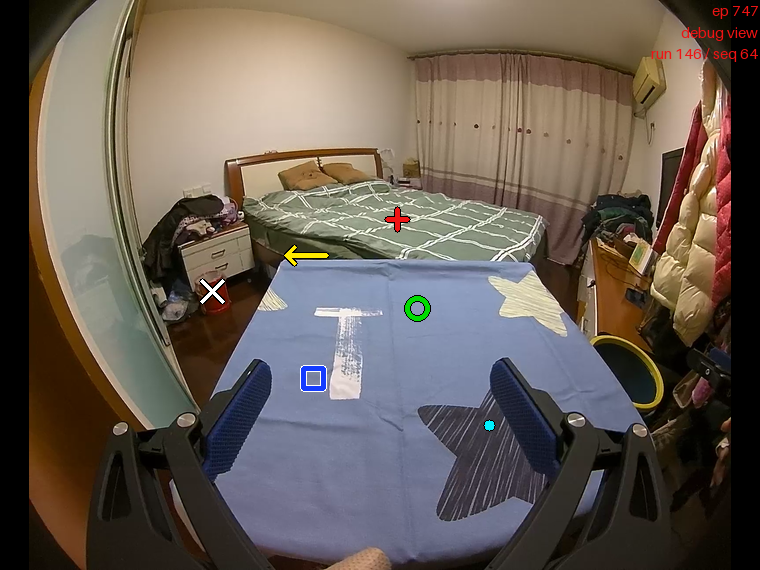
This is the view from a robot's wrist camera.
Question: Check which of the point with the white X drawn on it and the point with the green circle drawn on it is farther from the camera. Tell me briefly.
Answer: The point with the white X drawn on it lies farther out.

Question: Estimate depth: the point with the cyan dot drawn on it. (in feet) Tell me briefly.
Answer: 0.9 feet or so.

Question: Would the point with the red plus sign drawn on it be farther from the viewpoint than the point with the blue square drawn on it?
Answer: yes

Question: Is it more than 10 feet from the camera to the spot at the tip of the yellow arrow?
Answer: no

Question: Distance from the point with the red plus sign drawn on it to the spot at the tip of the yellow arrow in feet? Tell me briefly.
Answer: My estimate is 2.5 feet.

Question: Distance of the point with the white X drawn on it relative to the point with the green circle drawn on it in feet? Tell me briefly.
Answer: Estimated: 5.4 feet.

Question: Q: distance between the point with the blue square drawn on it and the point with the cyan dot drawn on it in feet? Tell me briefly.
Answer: Roughly 0.8 feet.

